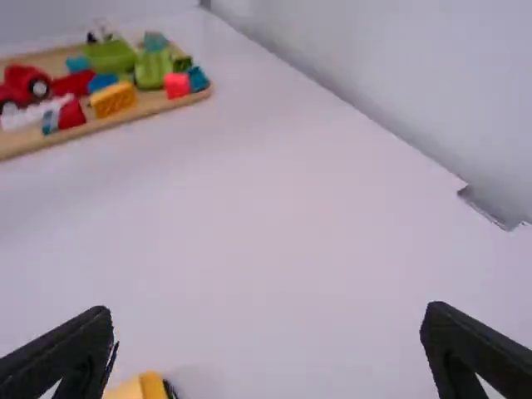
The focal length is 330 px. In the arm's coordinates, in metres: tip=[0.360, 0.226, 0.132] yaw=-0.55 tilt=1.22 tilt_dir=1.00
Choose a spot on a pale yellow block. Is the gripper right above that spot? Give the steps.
Pale yellow block: pixel (130, 386)
Where the gripper would land: below the image
Offset right in the image ≈ -0.083 m
Offset up in the image ≈ 0.017 m
Image right, in the arm's axes = (cos(yaw), sin(yaw)) = (cos(-0.55), sin(-0.55)) = (0.853, -0.523)
Image up, in the arm's axes = (-sin(yaw), cos(yaw)) = (0.523, 0.853)
Move = offset right × image right + offset up × image up = -0.083 × (0.853, -0.523) + 0.017 × (0.523, 0.853) = (-0.062, 0.058) m
Target = tip + move = (0.360, 0.226) + (-0.062, 0.058) = (0.298, 0.284) m
Distance to move = √((-0.062)² + 0.058²) = 0.085 m
Lined up (within 0.02 m)? 0.085 ≥ 0.02, so no
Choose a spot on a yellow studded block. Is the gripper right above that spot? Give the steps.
Yellow studded block: pixel (117, 97)
Where the gripper would land: below the image
Offset right in the image ≈ -0.202 m
Offset up in the image ≈ 0.375 m
Image right, in the arm's axes = (cos(yaw), sin(yaw)) = (cos(-0.55), sin(-0.55)) = (0.853, -0.523)
Image up, in the arm's axes = (-sin(yaw), cos(yaw)) = (0.523, 0.853)
Move = offset right × image right + offset up × image up = -0.202 × (0.853, -0.523) + 0.375 × (0.523, 0.853) = (0.024, 0.426) m
Target = tip + move = (0.360, 0.226) + (0.024, 0.426) = (0.384, 0.652) m
Distance to move = √(0.024² + 0.426²) = 0.427 m
Lined up (within 0.02 m)? 0.427 ≥ 0.02, so no
